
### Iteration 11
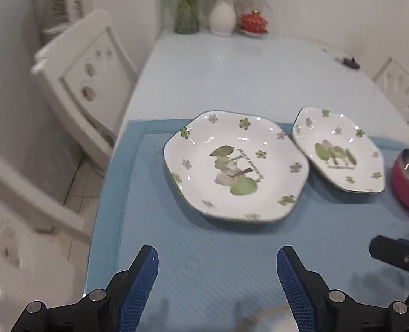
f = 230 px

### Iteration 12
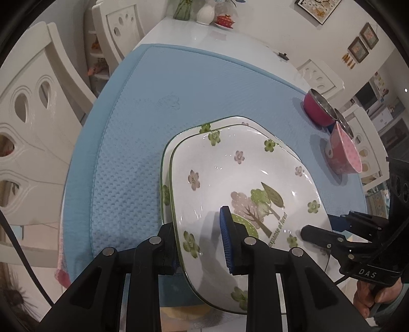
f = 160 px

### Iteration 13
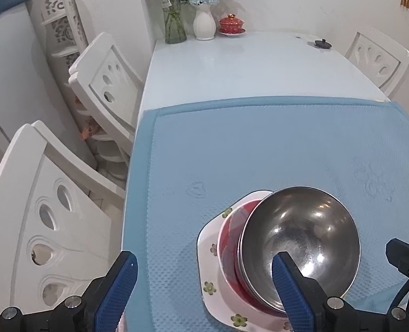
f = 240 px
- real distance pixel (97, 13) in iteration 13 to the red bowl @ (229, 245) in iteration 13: 87.5 cm.
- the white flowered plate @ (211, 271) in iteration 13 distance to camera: 24.5 cm.
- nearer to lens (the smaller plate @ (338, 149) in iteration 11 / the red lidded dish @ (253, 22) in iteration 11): The smaller plate.
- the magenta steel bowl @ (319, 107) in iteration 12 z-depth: 29.6 cm.
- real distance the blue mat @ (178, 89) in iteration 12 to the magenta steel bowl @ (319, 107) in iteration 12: 34.5 cm.
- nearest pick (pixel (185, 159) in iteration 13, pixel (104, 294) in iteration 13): Pixel (104, 294) in iteration 13.
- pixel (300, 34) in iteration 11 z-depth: 78.4 cm.
